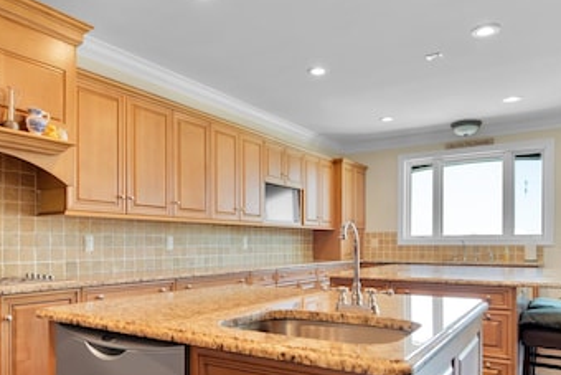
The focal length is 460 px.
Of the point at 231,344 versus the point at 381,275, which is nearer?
the point at 231,344

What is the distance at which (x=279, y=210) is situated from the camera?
4.88m

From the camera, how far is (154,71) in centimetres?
385

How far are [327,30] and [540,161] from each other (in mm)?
3487

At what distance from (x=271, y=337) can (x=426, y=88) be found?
3.74m

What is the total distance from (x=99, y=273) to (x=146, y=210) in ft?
1.89

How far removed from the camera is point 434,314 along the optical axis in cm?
138

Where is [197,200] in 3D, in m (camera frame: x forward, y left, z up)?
(3.86, 0.70, -0.13)

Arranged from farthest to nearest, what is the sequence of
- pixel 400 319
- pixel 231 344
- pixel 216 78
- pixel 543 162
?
pixel 543 162 → pixel 216 78 → pixel 400 319 → pixel 231 344

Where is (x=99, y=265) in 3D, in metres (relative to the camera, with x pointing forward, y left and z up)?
(3.38, 1.34, -0.59)

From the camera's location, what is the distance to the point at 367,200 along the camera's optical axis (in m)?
6.36

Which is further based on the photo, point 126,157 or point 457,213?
point 457,213

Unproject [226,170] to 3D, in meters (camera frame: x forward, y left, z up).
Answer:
(4.19, 0.48, 0.12)

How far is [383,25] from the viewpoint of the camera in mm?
3131

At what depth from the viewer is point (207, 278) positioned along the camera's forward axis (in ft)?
11.7

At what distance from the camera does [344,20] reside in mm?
3077

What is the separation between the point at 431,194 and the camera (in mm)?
5980

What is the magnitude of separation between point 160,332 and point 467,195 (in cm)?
527

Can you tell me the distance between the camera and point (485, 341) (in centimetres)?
273

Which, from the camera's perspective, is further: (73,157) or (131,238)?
(131,238)

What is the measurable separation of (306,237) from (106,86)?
332cm

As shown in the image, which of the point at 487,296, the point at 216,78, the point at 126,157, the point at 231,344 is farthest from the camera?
the point at 216,78

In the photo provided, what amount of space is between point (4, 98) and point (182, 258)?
6.59ft
